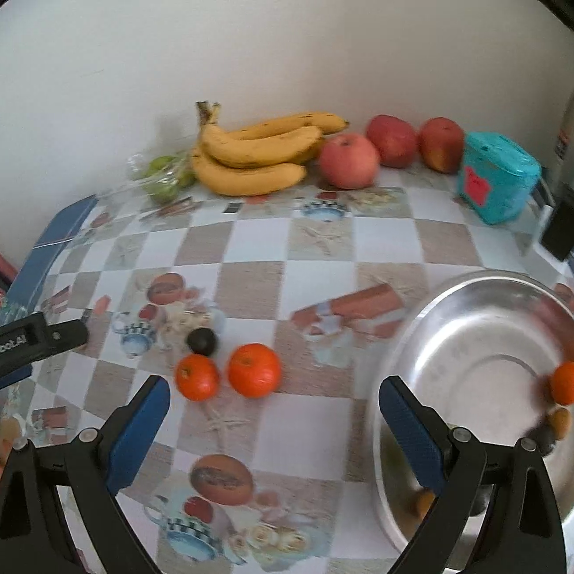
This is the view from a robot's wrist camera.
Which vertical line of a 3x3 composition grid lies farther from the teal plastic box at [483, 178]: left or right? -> left
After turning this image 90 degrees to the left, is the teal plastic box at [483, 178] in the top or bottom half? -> top
